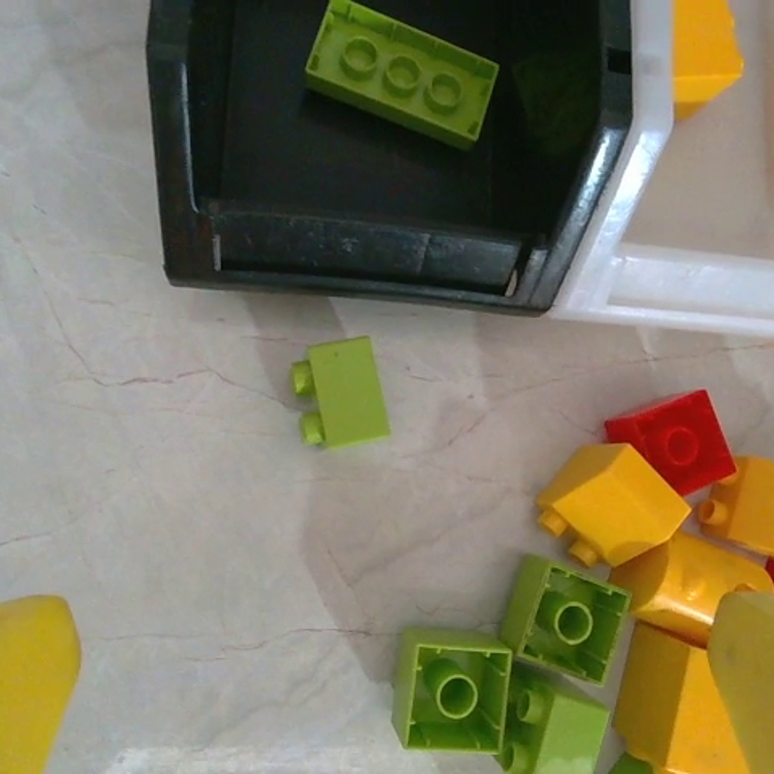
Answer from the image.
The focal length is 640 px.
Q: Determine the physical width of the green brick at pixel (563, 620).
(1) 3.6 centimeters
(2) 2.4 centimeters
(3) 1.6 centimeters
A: 1
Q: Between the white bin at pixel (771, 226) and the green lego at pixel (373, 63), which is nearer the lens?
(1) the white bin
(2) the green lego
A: 2
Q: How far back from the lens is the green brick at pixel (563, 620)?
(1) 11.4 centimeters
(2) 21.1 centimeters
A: 2
